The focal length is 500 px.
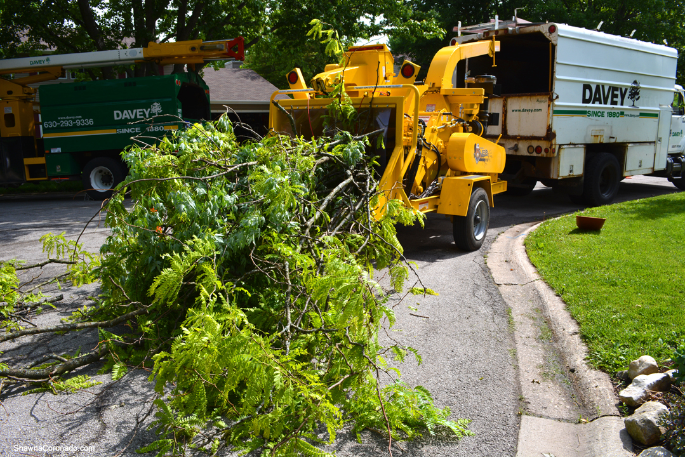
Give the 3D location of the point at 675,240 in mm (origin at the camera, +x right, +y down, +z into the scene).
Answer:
(4924, 174, 7465)

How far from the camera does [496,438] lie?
3273mm

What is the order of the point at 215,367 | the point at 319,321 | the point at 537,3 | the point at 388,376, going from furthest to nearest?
the point at 537,3 → the point at 388,376 → the point at 319,321 → the point at 215,367

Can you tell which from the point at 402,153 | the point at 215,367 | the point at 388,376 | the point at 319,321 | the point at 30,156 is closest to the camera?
the point at 215,367

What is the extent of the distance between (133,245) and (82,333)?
108 cm

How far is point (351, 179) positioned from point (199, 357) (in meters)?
2.94

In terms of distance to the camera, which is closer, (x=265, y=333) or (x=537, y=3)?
(x=265, y=333)

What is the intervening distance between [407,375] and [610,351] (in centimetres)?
170

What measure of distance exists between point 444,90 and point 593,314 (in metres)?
4.35

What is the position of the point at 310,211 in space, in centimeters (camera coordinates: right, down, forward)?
(-29, -16, 467)

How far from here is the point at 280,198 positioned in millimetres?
3990

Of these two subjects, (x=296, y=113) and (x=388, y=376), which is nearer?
(x=388, y=376)

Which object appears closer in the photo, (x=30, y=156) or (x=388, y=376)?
(x=388, y=376)

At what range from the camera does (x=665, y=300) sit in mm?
5062

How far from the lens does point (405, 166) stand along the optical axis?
6730mm

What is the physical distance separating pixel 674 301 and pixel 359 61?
5366 mm

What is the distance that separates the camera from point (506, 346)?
15.1 feet

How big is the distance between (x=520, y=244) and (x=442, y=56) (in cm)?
330

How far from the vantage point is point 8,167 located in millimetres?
14773

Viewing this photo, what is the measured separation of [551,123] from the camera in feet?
33.8

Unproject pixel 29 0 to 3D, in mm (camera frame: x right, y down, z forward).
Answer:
(-8738, -6354, 14078)

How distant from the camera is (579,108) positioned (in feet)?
35.6

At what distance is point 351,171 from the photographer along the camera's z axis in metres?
5.50
